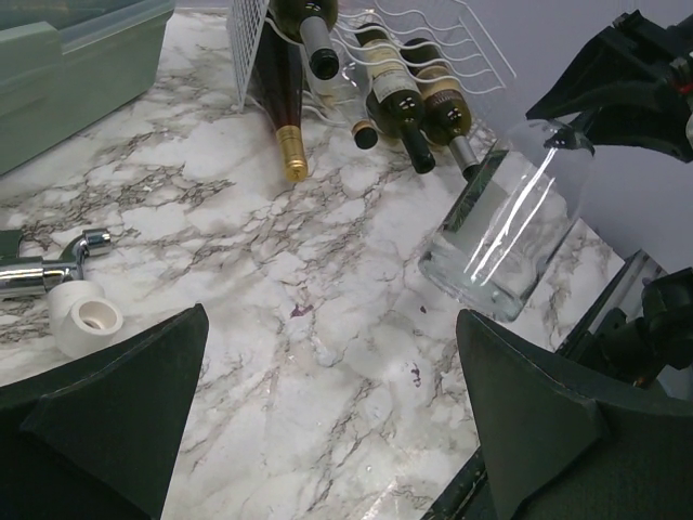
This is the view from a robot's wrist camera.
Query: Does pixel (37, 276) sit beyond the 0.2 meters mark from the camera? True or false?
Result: true
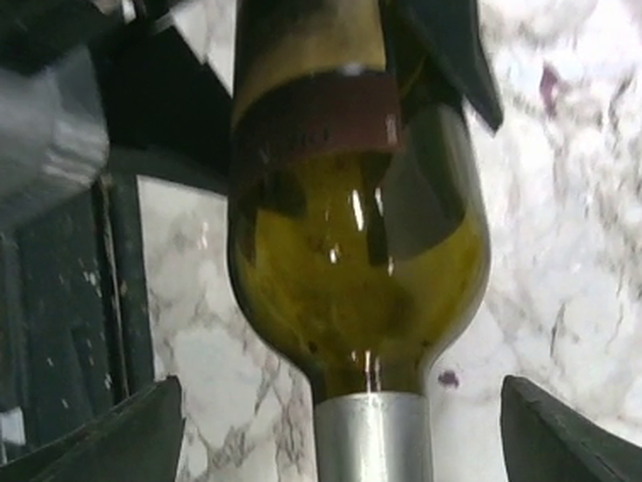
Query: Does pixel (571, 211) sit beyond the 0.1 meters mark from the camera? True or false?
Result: true
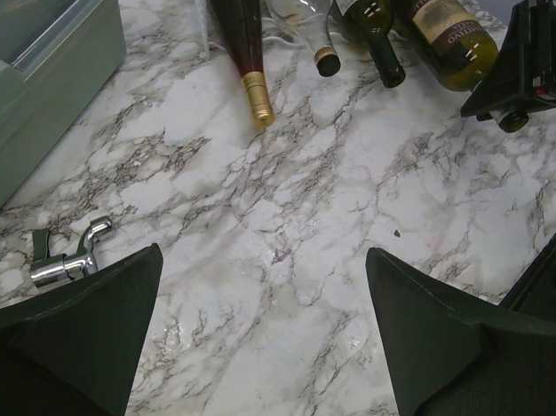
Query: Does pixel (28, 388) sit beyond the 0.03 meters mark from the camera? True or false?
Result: true
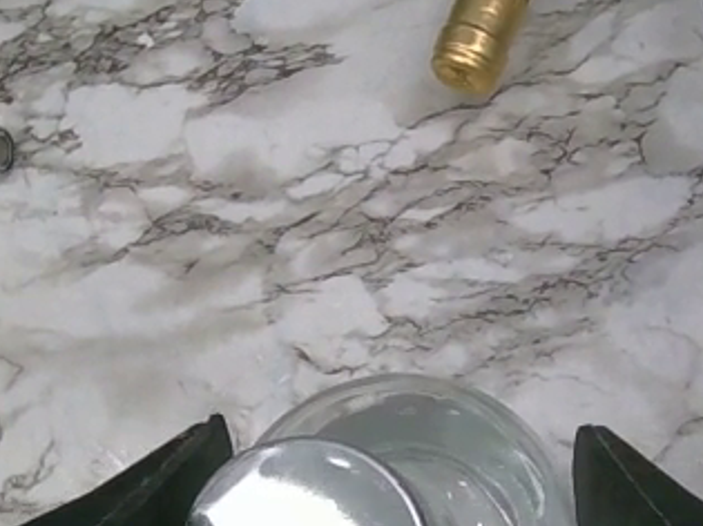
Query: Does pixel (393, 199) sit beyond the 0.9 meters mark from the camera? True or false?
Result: false
